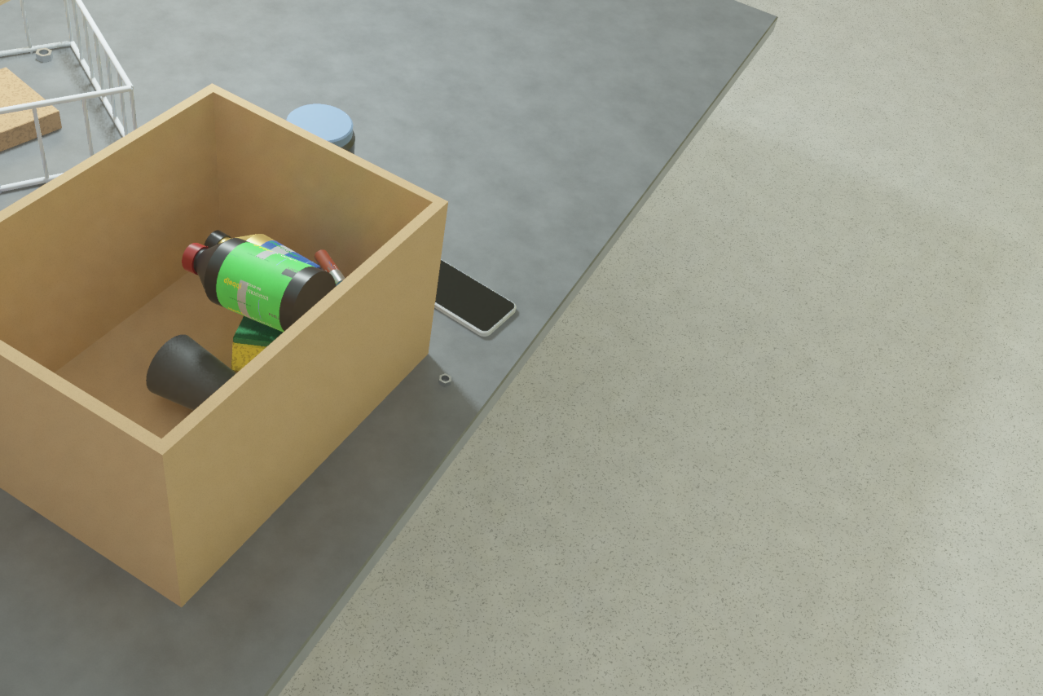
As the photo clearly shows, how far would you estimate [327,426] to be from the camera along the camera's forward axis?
1105 mm

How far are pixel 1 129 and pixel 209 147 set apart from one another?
34.9cm

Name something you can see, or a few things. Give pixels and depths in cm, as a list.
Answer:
- battery [328, 266]: 112.8 cm
- phone [470, 301]: 132.2 cm

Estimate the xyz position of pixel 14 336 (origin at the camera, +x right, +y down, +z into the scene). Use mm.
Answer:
(-491, -11, 1081)

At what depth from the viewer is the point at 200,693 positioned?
37.40 inches

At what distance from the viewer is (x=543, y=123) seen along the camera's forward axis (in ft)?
5.30

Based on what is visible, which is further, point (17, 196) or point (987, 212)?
point (987, 212)

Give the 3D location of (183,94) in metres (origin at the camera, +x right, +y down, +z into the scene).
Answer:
(-0.464, -0.348, 1.535)

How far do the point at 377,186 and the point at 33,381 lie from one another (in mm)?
393

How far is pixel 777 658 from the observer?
1.79 metres

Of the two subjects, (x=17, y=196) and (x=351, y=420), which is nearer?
(x=351, y=420)

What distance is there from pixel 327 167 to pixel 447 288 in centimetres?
24.1

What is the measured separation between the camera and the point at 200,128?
1.19 meters

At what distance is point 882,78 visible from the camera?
10.301 feet

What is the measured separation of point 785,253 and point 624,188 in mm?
1084

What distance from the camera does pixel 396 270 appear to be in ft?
3.53

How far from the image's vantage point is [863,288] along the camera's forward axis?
97.61 inches

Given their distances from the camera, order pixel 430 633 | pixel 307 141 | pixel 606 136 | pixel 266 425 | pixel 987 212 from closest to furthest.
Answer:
pixel 266 425, pixel 307 141, pixel 606 136, pixel 430 633, pixel 987 212
